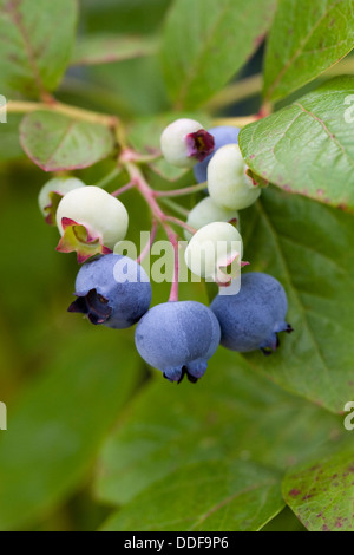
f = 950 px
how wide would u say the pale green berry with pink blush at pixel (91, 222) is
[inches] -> It measures about 0.5 inches.
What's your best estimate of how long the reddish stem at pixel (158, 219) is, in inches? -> Best guess, 1.0 inches.
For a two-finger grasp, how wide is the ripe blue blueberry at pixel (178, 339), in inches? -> I'd put it at 0.5 inches.
